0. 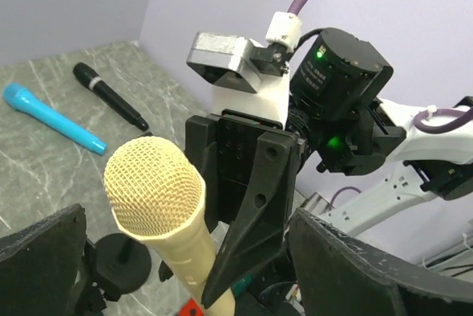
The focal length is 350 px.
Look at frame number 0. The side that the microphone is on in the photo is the left.
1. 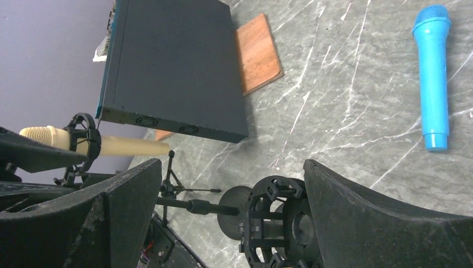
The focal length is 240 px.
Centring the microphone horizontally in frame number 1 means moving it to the left.
